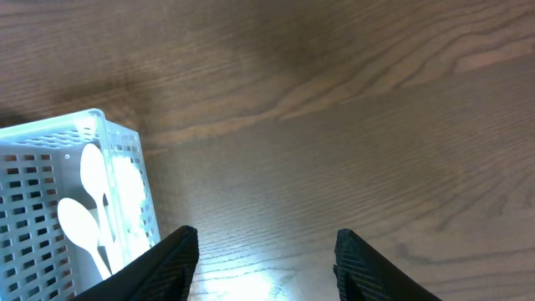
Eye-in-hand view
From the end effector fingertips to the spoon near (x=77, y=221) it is 30 centimetres.
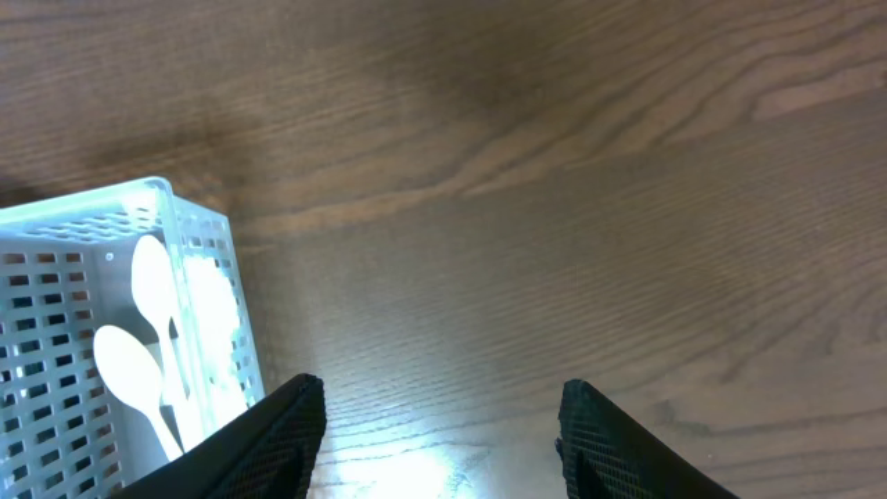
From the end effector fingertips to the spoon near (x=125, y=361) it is 30 centimetres.
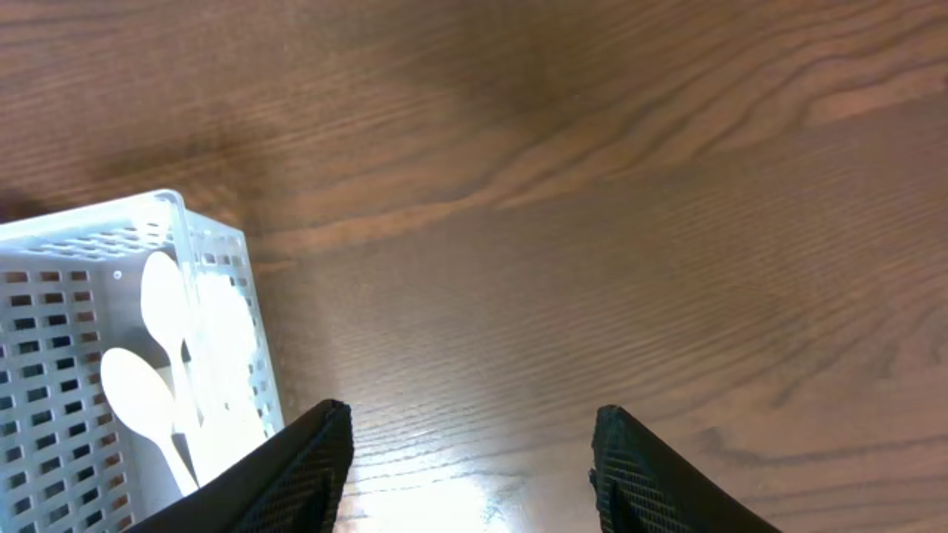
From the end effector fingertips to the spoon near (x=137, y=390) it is 30 centimetres.
